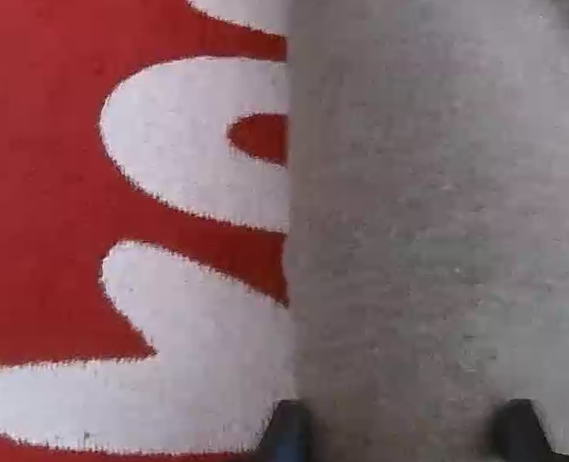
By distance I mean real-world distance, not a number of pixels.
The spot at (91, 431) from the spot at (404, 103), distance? 13.0cm
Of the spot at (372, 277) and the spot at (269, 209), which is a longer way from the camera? The spot at (269, 209)
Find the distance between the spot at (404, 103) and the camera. 14.6cm
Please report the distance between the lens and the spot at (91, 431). 13.7cm
